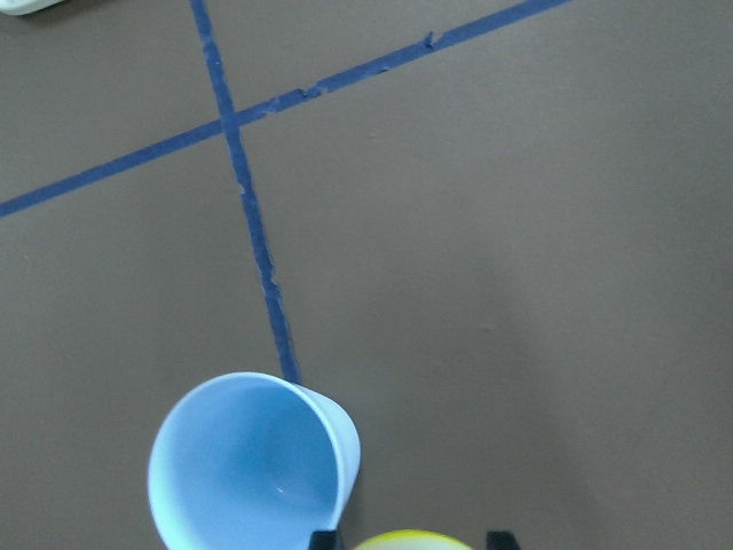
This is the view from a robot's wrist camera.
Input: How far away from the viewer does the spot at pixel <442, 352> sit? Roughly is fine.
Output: approximately 28 cm
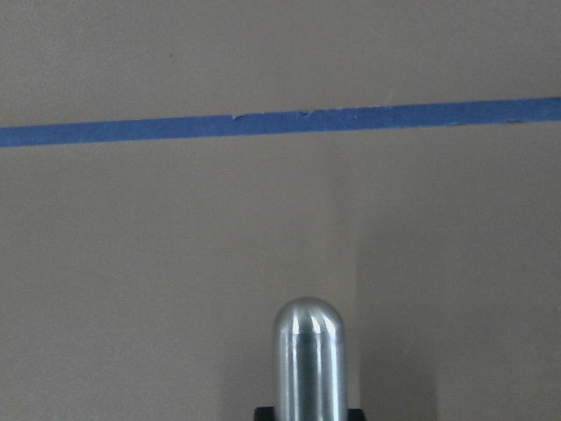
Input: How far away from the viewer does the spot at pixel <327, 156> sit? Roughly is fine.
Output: approximately 18 cm
